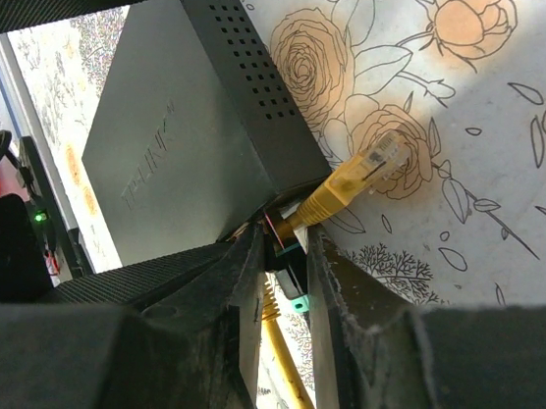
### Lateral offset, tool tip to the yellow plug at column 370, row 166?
Right by 0.9 inches.

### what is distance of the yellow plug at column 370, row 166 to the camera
4.4 inches.

